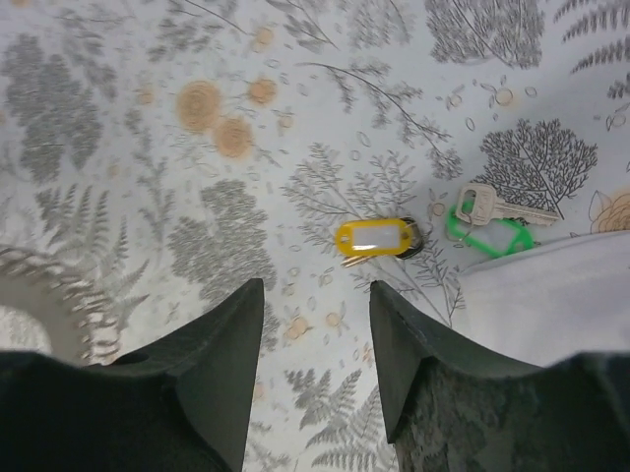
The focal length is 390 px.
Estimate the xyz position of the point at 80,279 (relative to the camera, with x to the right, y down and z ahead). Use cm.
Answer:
(-20.8, 3.4, 33.3)

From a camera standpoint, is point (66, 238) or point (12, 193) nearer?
point (66, 238)

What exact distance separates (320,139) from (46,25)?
0.290 metres

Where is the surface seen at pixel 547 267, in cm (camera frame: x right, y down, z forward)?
(12.2, 1.5, 20.4)

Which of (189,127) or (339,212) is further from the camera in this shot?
(189,127)

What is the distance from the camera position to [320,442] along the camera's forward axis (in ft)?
0.845

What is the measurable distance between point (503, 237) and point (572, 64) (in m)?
0.099

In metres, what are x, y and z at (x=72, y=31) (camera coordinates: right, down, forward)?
(-0.215, -0.182, 0.332)

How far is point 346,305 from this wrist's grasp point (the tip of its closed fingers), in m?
0.105

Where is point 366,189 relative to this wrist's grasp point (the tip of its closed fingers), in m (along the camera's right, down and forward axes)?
(0.031, -0.051, 0.095)

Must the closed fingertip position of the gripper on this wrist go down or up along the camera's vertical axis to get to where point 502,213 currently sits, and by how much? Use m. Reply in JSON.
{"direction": "up", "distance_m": 0.034}

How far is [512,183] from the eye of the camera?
21.5 centimetres

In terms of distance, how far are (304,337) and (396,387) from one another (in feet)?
0.543

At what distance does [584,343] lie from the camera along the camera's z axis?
19.0 centimetres

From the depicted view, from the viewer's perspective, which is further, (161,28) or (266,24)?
(161,28)

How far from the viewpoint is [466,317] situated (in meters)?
0.226

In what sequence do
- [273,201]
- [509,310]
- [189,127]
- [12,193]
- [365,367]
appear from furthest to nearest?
[12,193] → [189,127] → [273,201] → [365,367] → [509,310]

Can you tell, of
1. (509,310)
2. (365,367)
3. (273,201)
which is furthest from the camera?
(273,201)

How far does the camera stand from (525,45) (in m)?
0.212

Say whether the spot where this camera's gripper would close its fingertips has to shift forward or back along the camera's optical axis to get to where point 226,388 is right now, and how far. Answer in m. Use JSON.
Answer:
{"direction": "back", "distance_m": 0.059}

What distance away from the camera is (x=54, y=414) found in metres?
0.038

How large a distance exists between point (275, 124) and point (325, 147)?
0.135ft

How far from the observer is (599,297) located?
19.2 cm

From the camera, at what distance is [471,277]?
212 mm

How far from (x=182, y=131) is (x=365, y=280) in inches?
7.04

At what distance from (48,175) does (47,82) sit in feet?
0.277

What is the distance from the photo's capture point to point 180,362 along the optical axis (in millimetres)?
70
